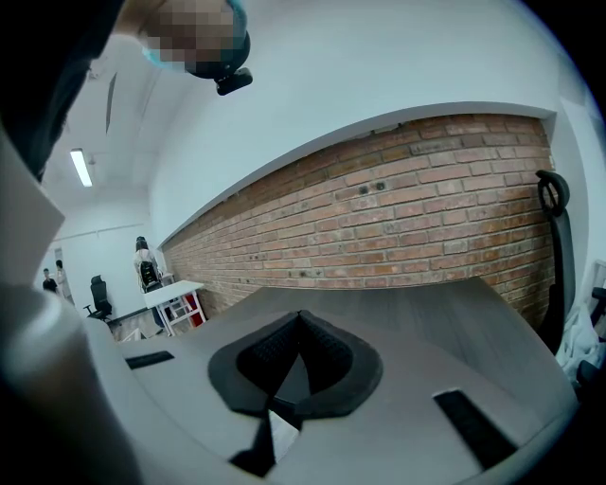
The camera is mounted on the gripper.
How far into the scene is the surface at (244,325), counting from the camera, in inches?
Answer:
It's about 20.6 in away.
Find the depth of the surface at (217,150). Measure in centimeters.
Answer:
It's 76.7 cm away.
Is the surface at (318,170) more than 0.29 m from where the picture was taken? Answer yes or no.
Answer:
Yes
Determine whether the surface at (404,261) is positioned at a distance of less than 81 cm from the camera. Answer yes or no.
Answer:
Yes
